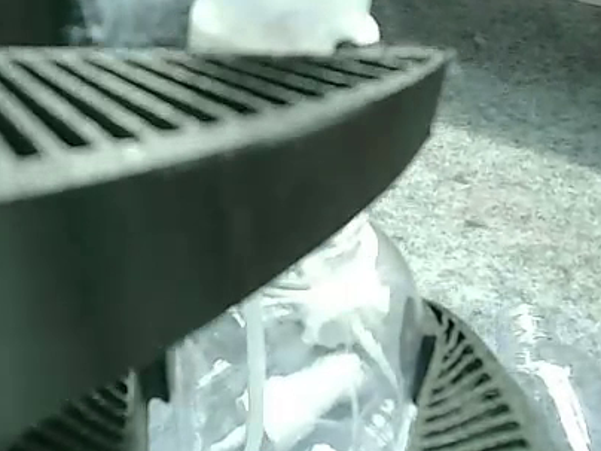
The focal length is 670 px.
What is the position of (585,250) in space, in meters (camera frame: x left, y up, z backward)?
(-0.116, -0.010, -0.278)

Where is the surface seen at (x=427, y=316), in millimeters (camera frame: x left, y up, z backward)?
(-23, -16, -122)

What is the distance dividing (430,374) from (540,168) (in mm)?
226

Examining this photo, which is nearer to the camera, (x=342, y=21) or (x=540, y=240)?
(x=342, y=21)

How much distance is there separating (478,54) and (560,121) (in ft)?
0.217

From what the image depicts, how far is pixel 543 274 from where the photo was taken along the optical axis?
0.883 feet

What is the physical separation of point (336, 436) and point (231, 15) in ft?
0.242

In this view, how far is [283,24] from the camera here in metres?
0.077

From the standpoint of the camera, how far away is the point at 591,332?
0.824ft

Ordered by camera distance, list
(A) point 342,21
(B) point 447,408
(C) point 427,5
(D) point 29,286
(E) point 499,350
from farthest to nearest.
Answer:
(C) point 427,5 > (E) point 499,350 > (B) point 447,408 > (A) point 342,21 > (D) point 29,286

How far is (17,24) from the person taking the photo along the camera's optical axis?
0.268 feet

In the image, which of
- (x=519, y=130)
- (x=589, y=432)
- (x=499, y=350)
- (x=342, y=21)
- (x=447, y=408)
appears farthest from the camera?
(x=519, y=130)

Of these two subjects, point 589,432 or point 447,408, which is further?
point 589,432

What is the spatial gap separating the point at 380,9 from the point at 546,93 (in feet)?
0.385

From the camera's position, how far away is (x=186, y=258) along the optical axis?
47 millimetres

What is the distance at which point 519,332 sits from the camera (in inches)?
9.87

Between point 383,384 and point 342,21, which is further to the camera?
point 383,384

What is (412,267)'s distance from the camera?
271 millimetres

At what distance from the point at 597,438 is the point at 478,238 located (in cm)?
8.8

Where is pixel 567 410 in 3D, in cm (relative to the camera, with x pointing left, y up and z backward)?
(-8.9, -6.1, -23.0)

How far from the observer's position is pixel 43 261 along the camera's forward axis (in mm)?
41

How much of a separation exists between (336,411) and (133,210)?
7.9 centimetres

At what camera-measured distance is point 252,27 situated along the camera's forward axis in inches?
3.05
